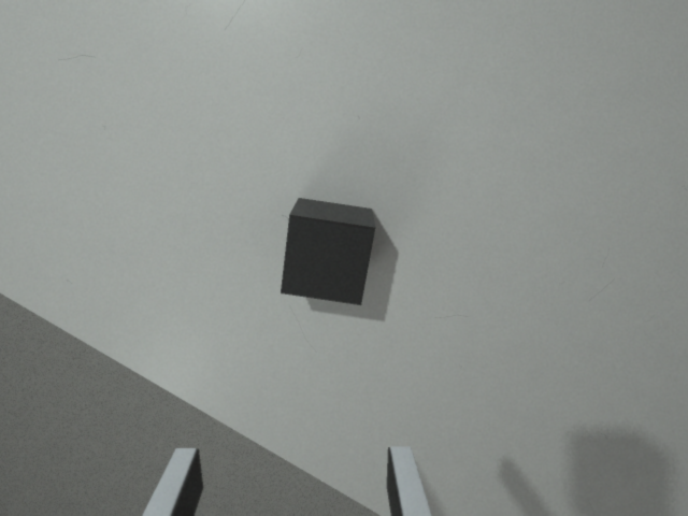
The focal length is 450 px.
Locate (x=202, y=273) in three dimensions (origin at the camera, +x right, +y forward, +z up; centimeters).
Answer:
(-11.1, 34.9, -1.2)

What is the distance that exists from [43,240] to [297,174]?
20.6 cm

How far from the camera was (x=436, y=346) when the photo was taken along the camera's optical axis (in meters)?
0.367

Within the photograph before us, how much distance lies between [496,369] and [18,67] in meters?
0.419

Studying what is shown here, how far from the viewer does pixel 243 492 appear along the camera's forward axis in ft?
5.243

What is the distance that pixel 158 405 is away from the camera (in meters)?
1.479

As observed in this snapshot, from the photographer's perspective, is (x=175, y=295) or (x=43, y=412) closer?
(x=175, y=295)

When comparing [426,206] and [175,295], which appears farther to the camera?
[175,295]

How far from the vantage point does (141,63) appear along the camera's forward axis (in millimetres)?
298

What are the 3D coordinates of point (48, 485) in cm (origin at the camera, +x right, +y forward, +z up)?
(-108.1, 160.6, -83.2)

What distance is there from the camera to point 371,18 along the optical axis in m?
0.288

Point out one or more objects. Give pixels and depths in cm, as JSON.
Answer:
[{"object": "cube", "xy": [328, 251], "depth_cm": 28.4}]

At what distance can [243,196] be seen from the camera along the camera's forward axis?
328 millimetres

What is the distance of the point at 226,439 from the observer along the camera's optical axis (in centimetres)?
152.0

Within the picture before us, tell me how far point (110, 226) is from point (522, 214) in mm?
308

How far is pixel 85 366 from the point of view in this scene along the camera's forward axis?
143.2cm

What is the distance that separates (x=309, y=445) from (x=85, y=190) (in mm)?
282
